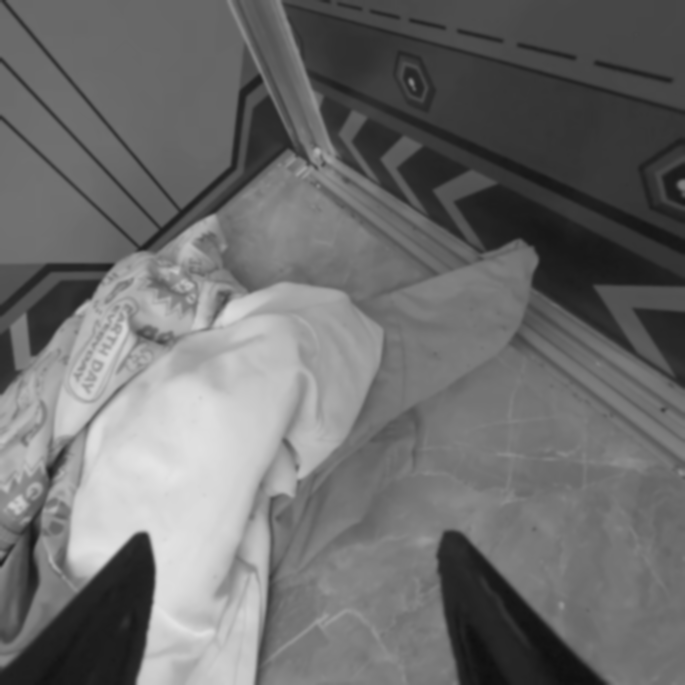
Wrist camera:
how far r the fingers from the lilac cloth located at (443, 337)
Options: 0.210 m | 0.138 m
0.210 m
